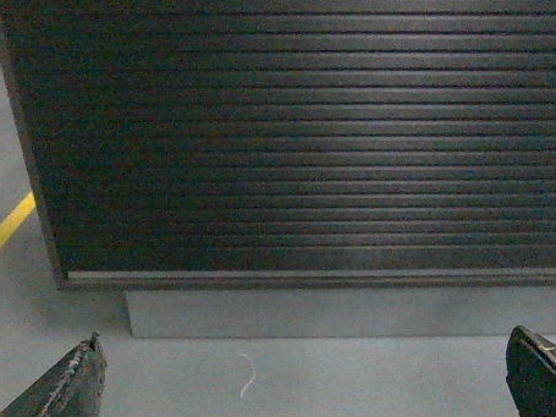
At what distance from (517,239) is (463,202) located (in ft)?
0.383

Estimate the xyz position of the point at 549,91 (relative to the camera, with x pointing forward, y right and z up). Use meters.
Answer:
(0.684, 0.361, 0.156)

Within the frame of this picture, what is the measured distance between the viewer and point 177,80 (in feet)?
2.165

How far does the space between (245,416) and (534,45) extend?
2.177 ft

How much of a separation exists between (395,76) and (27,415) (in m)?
0.666

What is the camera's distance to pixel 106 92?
25.96 inches

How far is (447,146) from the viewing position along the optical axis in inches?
28.24

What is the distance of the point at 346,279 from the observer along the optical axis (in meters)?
0.821

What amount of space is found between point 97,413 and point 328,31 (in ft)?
2.074

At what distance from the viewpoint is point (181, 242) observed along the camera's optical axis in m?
0.759

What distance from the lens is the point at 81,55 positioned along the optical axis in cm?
64.8

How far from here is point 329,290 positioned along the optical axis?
33.19 inches

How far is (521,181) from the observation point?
75.7 cm

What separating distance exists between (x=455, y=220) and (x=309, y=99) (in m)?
0.292

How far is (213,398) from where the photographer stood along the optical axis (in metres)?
0.762

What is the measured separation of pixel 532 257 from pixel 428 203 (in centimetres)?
22.1

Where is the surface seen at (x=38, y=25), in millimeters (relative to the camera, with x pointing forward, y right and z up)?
(641, -309, 237)

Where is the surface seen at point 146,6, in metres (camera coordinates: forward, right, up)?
(0.627, -0.165, 0.251)
